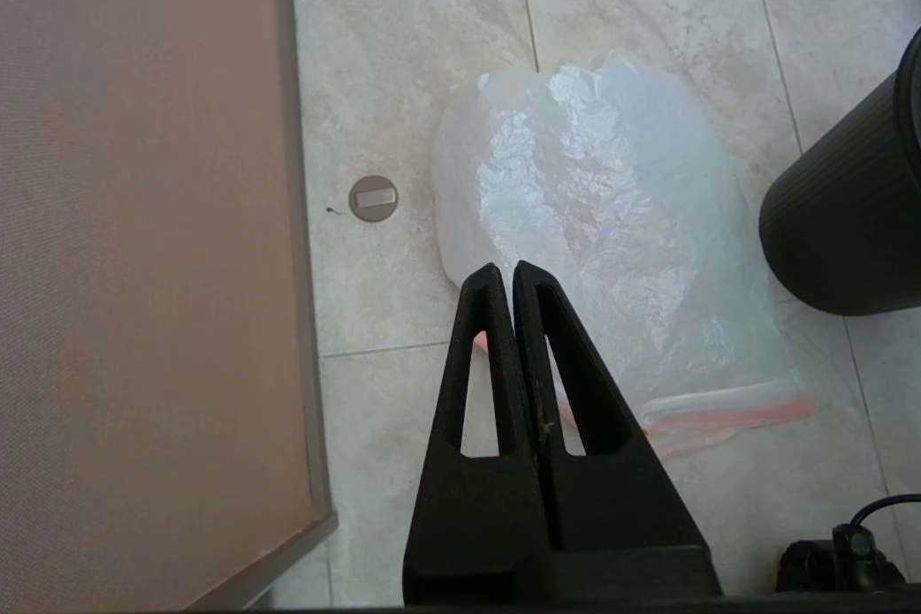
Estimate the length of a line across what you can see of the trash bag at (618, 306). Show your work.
True span ≈ 41.8 cm
Edge pixels: (542, 75), (668, 454)
Span in the image = √((668 − 542)² + (454 − 75)²) = 399 px
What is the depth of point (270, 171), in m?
0.584
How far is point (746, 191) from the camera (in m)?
0.705
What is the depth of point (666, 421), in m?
0.605
